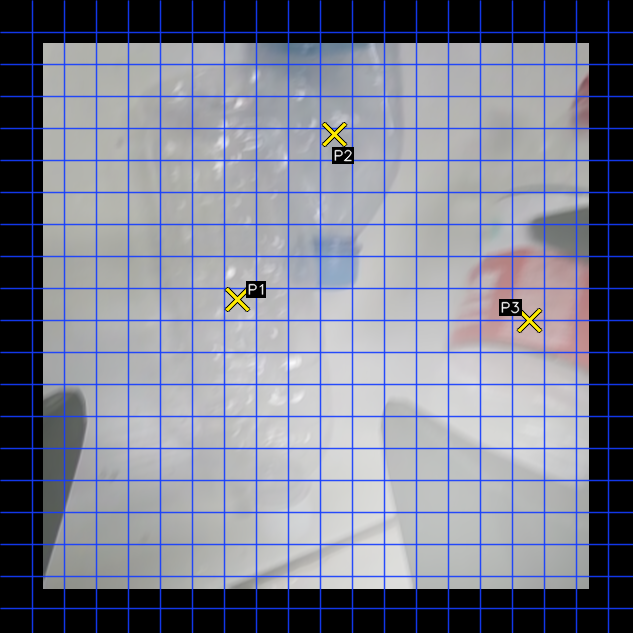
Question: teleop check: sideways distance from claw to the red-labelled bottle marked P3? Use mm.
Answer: 120 mm to the right or so.

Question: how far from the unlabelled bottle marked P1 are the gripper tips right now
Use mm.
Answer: My estimate: 117 mm.

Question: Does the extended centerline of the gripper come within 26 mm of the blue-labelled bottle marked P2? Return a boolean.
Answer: False

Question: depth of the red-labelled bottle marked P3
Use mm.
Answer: It's 224 mm away.

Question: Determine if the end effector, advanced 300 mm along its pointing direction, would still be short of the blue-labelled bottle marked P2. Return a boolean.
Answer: False

